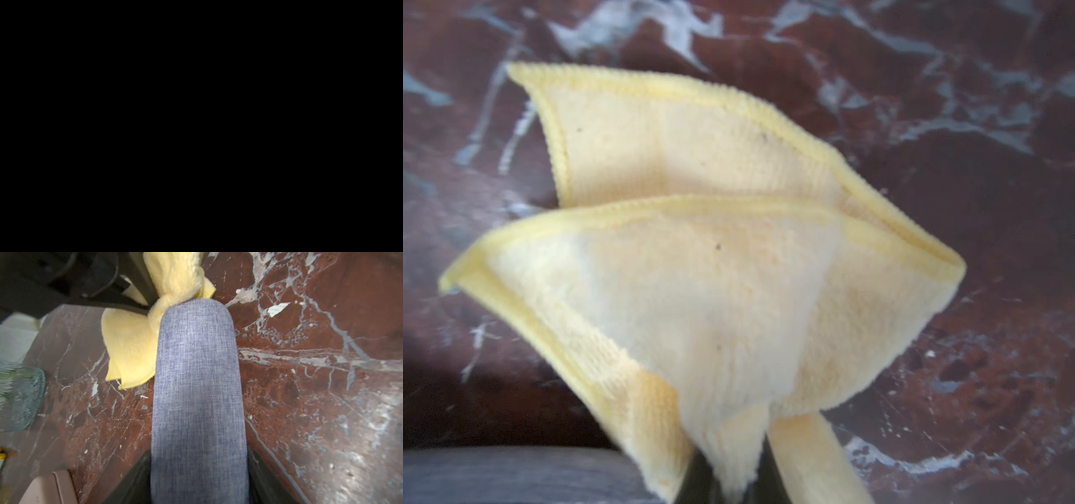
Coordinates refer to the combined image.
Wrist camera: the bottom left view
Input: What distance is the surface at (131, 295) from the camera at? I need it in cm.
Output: Roughly 12.3 cm.
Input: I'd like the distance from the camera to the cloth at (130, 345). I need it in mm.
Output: Roughly 151 mm from the viewpoint.
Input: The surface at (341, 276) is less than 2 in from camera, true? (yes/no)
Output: No
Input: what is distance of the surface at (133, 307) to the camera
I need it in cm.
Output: 12.4 cm from the camera.
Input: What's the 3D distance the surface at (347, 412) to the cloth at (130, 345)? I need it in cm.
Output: They're about 18.4 cm apart.
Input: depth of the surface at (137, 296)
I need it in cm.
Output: The surface at (137, 296) sits about 12.4 cm away.
